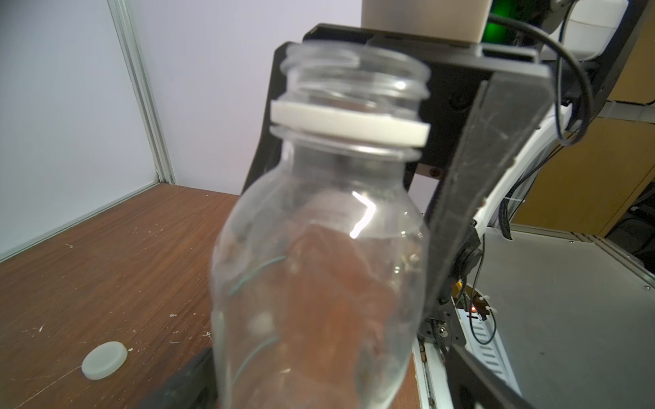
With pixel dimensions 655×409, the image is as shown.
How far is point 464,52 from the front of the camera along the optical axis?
0.081 metres

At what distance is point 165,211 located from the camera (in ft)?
1.903

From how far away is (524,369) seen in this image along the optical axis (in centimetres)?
32.2

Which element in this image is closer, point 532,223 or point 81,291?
point 81,291

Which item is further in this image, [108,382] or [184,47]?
[184,47]

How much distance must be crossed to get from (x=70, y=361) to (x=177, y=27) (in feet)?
2.030

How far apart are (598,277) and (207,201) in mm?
960

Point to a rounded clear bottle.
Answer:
[319, 270]

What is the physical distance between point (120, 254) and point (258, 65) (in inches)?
18.59

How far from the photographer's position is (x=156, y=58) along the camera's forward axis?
21.78 inches

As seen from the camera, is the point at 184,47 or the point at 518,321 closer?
the point at 518,321

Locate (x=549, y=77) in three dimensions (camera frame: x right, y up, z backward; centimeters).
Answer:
(6.6, 4.1, -6.8)

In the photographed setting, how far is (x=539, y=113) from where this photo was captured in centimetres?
6.9

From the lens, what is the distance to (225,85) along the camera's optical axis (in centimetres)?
56.2

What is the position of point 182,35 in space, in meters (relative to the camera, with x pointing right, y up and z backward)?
(-0.334, 0.400, -0.523)

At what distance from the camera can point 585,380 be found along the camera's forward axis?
0.316 meters

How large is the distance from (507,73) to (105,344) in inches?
18.20

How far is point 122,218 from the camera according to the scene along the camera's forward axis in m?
0.537
